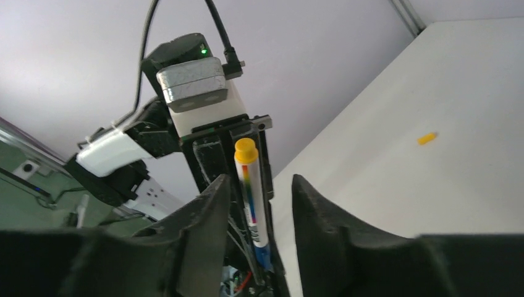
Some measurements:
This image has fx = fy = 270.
(1) Compute the lateral displacement of the yellow cap at (246, 151) from the center of the fingertips.
Solution: Left: 0.6 cm
